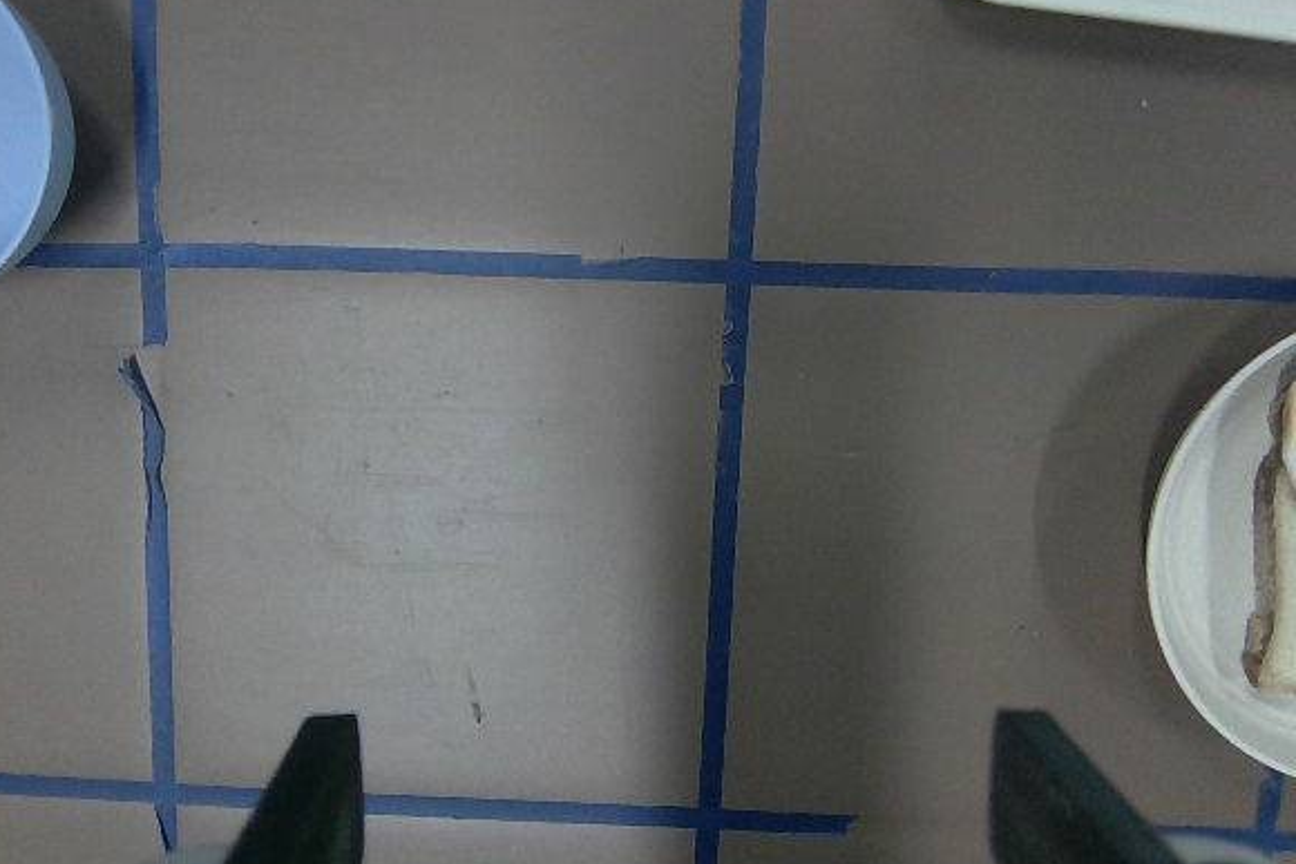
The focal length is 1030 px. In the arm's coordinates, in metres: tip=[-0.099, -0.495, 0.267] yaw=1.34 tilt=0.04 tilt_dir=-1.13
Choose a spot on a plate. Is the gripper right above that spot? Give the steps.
Plate: at (1203, 532)
Where the gripper would land: (638, 418)
Gap right in the picture: about 0.231 m
Gap up in the picture: about -0.048 m
Picture right, in the arm's axes = (cos(yaw), sin(yaw)) = (cos(1.34), sin(1.34)) = (0.229, 0.973)
Picture up, in the arm's axes = (-sin(yaw), cos(yaw)) = (-0.973, 0.229)
Move = gap right * picture right + gap up * picture up = 0.231 * (0.229, 0.973) + (-0.048) * (-0.973, 0.229) = (0.100, 0.214) m
New position = tip + move = (-0.099, -0.495) + (0.100, 0.214) = (0.001, -0.281) m
Length of the move = sqrt(0.100^2 + 0.214^2) = 0.236 m
Lined up (within 0.02 m)? 0.236 >= 0.02, so no
